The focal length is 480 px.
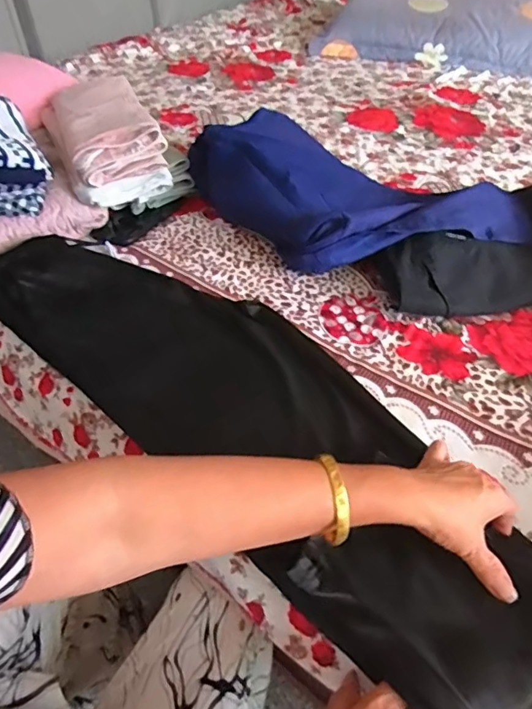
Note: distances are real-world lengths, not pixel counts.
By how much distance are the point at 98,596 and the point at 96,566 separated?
0.400 m

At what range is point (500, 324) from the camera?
0.613 meters

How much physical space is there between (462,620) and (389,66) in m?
1.305

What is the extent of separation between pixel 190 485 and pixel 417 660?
21.7 cm

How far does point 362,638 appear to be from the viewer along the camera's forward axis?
38.2 centimetres

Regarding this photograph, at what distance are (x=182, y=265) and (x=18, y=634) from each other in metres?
0.461

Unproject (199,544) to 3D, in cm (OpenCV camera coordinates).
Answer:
(-4.1, 11.5, 30.8)

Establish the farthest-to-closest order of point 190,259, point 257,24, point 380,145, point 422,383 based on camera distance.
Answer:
point 257,24
point 380,145
point 190,259
point 422,383

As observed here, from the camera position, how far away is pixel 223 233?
0.730 meters

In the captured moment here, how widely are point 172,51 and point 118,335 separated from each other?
110.0 cm

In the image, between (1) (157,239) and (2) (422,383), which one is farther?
(1) (157,239)

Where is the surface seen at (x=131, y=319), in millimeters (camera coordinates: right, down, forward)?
(-160, -44, 571)

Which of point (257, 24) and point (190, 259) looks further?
point (257, 24)

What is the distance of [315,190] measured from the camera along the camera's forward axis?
2.279ft

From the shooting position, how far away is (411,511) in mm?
351

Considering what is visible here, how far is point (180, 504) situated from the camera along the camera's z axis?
0.296 meters

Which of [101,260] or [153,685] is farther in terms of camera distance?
[101,260]

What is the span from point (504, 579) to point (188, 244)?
1.820 ft

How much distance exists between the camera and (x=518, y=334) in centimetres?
59.8

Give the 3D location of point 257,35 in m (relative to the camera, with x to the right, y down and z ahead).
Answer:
(-0.024, -0.965, 1.374)

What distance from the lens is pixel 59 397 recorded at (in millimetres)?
545

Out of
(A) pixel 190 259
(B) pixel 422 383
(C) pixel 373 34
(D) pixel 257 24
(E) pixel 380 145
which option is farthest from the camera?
(D) pixel 257 24

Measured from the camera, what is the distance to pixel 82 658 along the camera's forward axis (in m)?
0.603
